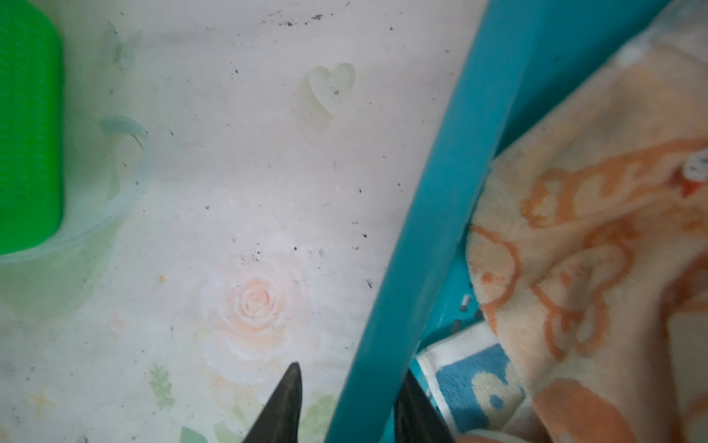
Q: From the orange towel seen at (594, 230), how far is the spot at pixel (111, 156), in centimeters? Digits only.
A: 34.4
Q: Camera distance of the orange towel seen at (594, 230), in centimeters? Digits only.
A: 12.2
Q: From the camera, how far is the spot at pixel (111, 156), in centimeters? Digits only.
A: 21.5
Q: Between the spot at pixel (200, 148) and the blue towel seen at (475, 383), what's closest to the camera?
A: blue towel seen at (475, 383)
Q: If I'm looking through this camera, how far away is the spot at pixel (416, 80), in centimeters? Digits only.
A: 16.2
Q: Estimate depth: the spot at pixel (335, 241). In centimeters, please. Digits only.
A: 17.3
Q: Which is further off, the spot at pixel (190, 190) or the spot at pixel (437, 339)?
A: spot at pixel (190, 190)
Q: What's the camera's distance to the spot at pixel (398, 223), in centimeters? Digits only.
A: 16.4
